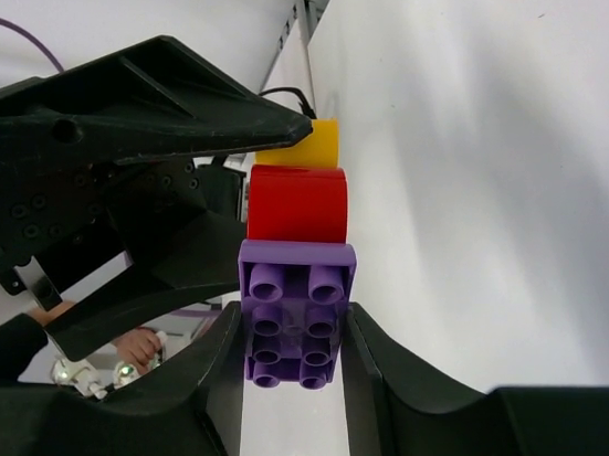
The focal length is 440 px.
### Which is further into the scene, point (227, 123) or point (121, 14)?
point (121, 14)

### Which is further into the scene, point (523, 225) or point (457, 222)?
point (457, 222)

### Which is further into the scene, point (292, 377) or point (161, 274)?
point (161, 274)

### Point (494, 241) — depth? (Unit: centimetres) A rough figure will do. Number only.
27

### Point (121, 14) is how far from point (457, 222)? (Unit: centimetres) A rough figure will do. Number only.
61

